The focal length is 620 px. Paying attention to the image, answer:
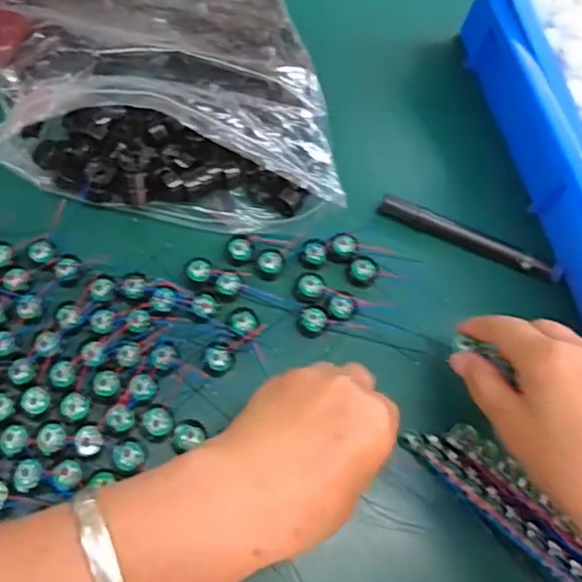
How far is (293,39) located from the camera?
0.487m

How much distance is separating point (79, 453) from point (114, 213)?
0.161 metres

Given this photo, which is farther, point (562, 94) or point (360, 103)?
point (360, 103)

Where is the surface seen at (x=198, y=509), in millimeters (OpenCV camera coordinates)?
(-40, 88, 270)

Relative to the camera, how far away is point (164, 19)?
48.7 cm

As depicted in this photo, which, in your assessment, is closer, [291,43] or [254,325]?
[254,325]

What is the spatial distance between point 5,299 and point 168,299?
0.353ft

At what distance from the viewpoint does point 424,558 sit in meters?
0.404

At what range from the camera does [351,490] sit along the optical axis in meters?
0.301

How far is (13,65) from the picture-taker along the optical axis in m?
0.433

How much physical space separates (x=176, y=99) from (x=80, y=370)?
18.6 centimetres

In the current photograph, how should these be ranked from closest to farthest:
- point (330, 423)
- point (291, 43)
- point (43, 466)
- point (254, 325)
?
point (330, 423) < point (43, 466) < point (254, 325) < point (291, 43)

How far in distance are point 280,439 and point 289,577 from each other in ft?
0.438

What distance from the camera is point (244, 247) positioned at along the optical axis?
1.435ft

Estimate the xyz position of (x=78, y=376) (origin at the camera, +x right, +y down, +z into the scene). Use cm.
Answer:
(-13.4, 5.2, 38.9)

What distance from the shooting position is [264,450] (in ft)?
0.953

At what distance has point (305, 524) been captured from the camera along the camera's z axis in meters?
0.285

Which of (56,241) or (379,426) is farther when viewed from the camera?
(56,241)

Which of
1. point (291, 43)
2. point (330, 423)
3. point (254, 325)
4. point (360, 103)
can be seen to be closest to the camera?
point (330, 423)

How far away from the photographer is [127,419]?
38.4 cm

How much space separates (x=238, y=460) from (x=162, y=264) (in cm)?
18.0

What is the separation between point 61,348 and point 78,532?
160 mm

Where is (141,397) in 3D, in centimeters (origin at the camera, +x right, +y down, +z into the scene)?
(-9.4, 6.4, 38.9)
